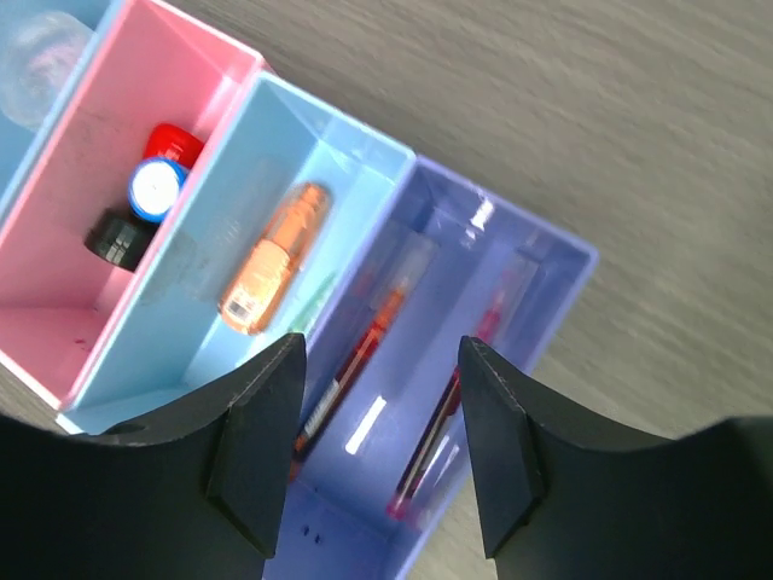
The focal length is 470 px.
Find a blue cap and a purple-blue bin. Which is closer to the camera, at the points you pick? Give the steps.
Blue cap: pixel (157, 180), depth ~ 19.6 cm
Purple-blue bin: pixel (339, 534), depth ~ 21.8 cm
Compare the depths: 19.6 < 21.8
Closer: blue cap
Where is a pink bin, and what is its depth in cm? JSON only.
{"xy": [164, 67], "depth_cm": 23.0}
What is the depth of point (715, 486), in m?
0.038
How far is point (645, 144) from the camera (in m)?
0.227
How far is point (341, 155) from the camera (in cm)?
24.8
